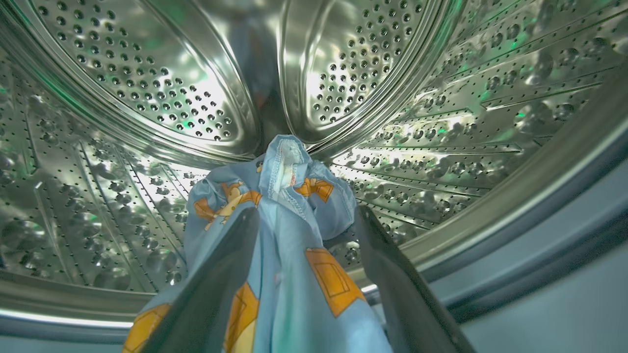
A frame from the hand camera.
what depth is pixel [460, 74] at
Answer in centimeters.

26.2 cm

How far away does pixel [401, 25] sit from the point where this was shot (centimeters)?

29.4 cm

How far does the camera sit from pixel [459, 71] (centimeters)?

26.4 cm

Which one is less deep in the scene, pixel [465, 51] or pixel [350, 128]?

pixel [465, 51]

